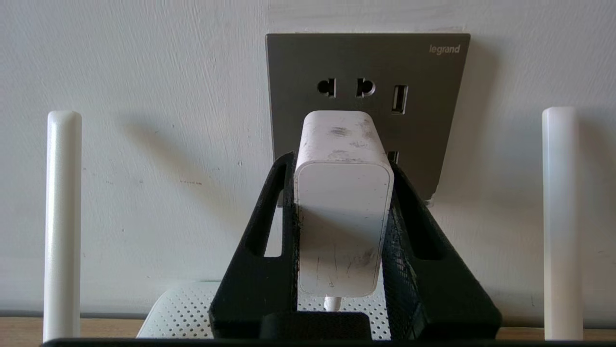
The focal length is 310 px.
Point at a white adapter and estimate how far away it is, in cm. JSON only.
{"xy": [343, 183], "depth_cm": 9.2}
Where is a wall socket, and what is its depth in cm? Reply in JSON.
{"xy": [388, 75], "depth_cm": 13.4}
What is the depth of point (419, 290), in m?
0.069
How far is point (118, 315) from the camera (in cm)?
22.6
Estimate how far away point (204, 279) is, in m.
0.207
